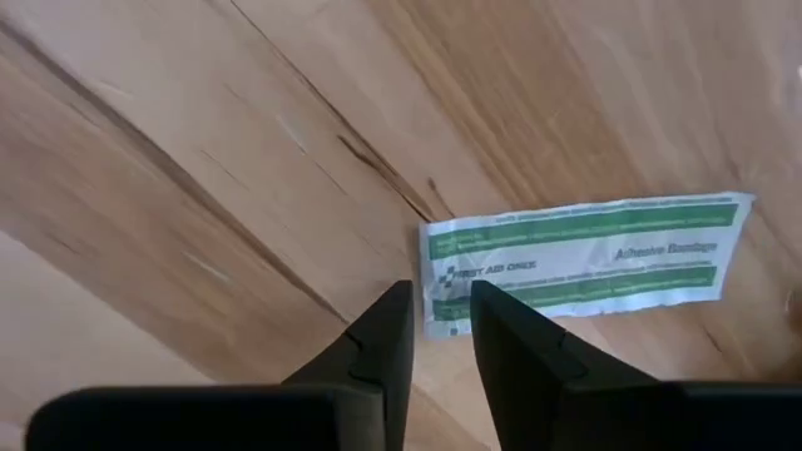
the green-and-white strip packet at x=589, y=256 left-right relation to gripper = right
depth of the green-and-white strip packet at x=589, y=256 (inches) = 5.1
